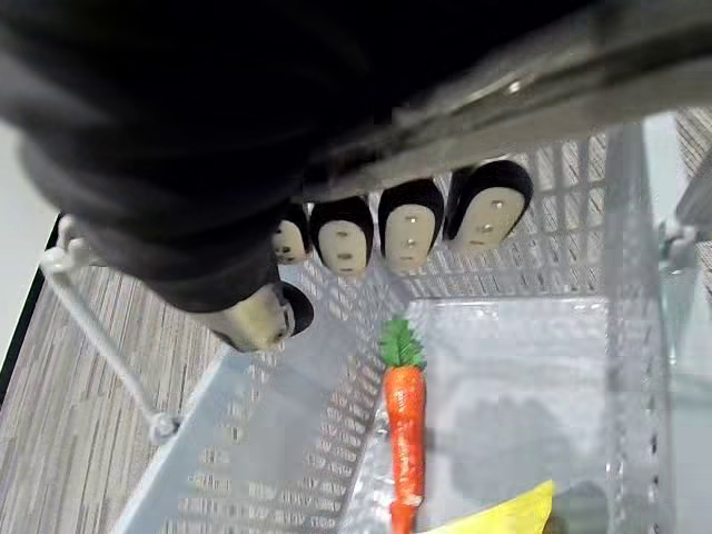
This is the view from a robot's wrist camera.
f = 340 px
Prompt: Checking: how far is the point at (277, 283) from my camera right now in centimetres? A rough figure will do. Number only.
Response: 9

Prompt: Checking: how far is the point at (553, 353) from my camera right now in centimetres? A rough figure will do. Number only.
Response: 29

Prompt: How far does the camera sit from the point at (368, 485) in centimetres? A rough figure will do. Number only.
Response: 31

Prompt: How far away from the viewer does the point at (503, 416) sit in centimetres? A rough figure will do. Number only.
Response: 29

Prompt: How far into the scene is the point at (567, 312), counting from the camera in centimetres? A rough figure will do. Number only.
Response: 30

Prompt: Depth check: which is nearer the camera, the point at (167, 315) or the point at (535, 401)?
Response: point at (535, 401)

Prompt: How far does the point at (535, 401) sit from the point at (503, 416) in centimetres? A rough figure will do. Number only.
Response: 3

